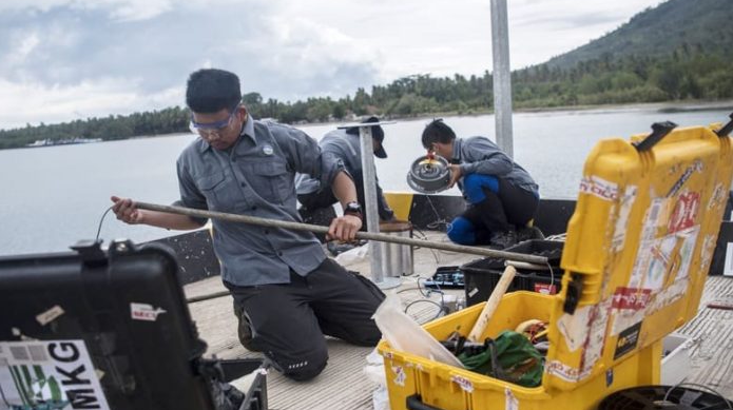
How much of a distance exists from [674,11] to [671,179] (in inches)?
792

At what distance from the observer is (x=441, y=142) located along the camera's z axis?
5.28m

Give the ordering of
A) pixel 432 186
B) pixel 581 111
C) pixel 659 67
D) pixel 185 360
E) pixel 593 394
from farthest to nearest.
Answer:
pixel 659 67 → pixel 581 111 → pixel 432 186 → pixel 593 394 → pixel 185 360

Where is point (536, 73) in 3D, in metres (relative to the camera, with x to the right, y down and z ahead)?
(3.72, -2.89, 13.47)

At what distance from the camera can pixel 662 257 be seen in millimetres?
1892

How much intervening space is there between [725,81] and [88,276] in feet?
34.0

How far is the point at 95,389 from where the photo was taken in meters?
1.41

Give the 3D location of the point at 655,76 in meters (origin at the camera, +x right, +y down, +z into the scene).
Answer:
(4.96, -2.21, 10.54)

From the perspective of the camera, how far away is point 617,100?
9832 millimetres

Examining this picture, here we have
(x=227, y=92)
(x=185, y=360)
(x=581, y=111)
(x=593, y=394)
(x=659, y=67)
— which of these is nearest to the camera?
(x=185, y=360)

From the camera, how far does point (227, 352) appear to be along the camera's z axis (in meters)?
3.69

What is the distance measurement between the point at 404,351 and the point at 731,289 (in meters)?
2.78

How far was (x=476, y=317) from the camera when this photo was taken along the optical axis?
2.73 m

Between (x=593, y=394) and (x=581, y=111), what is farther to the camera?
(x=581, y=111)

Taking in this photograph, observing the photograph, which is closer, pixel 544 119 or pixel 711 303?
pixel 711 303

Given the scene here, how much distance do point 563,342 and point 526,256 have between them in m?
0.59

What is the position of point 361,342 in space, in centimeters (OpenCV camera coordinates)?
(-3, 79, 353)

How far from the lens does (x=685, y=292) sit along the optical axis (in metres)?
2.13

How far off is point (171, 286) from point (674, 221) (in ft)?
4.83

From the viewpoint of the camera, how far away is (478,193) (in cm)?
538

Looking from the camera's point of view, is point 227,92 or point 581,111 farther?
point 581,111

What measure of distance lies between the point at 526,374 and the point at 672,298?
22.5 inches

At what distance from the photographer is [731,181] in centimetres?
209
